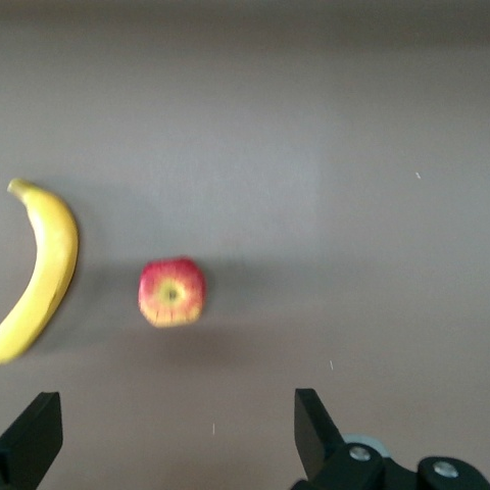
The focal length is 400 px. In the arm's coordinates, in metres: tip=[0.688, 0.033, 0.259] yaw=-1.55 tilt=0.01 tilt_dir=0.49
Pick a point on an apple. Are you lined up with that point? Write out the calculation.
Apple: pixel (172, 283)
Spot straight below the gripper: (195, 296)
Offset right in the picture ≈ -0.023 m
Offset up in the picture ≈ 0.013 m
Picture right, in the arm's axes = (cos(yaw), sin(yaw)) = (cos(-1.55), sin(-1.55)) = (0.021, -1.000)
Picture up, in the arm's axes = (-sin(yaw), cos(yaw)) = (1.000, 0.021)
Move = offset right * picture right + offset up * picture up = -0.023 * (0.021, -1.000) + 0.013 * (1.000, 0.021) = (0.013, 0.023) m
New position = tip + move = (0.688, 0.033) + (0.013, 0.023) = (0.701, 0.056) m
Length of the move = sqrt(0.013^2 + 0.023^2) = 0.026 m
Lined up (within 0.02 m)? 0.026 >= 0.02, so no
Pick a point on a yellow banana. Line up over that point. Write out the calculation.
Yellow banana: pixel (49, 213)
Spot straight below the gripper: (195, 296)
Offset right in the picture ≈ -0.149 m
Offset up in the picture ≈ 0.082 m
Picture right, in the arm's axes = (cos(yaw), sin(yaw)) = (cos(-1.55), sin(-1.55)) = (0.021, -1.000)
Picture up, in the arm's axes = (-sin(yaw), cos(yaw)) = (1.000, 0.021)
Move = offset right * picture right + offset up * picture up = -0.149 * (0.021, -1.000) + 0.082 * (1.000, 0.021) = (0.079, 0.151) m
New position = tip + move = (0.688, 0.033) + (0.079, 0.151) = (0.767, 0.184) m
Length of the move = sqrt(0.079^2 + 0.151^2) = 0.170 m
Lined up already (within 0.02 m)? 0.170 >= 0.02, so no
